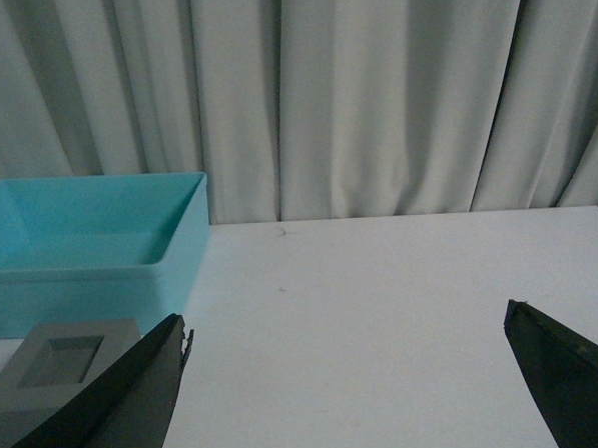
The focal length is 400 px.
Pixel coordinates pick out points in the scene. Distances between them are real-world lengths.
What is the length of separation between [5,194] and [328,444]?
57.4 centimetres

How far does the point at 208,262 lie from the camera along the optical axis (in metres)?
0.58

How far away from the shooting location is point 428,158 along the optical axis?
62.6 centimetres

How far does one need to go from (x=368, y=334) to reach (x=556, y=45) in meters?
0.46

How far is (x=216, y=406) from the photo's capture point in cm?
37.6

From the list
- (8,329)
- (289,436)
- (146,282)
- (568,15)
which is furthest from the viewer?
(568,15)

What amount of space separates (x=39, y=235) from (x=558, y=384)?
2.378 feet

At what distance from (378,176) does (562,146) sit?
0.30 m

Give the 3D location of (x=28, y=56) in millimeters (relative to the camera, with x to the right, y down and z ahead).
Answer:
(-358, -223, 524)

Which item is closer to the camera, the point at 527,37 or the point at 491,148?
the point at 527,37

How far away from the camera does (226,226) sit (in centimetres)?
66.6

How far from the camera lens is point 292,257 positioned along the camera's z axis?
585 mm

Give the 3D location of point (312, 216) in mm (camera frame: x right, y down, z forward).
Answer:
(22, -13, 675)

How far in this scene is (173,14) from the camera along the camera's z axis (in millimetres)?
499

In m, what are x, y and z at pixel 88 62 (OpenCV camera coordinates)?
(-0.274, -0.211, 0.516)

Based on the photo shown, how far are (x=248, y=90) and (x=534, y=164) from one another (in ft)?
1.51

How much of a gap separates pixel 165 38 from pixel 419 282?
45.7 centimetres

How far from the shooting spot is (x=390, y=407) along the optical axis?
0.37 metres

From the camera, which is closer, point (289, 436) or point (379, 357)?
point (289, 436)

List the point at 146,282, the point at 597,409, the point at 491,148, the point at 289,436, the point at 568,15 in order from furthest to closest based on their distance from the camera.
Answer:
the point at 491,148, the point at 568,15, the point at 146,282, the point at 289,436, the point at 597,409

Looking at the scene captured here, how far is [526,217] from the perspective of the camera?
0.67 metres

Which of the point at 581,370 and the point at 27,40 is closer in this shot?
the point at 581,370

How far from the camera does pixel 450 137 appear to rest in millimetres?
611
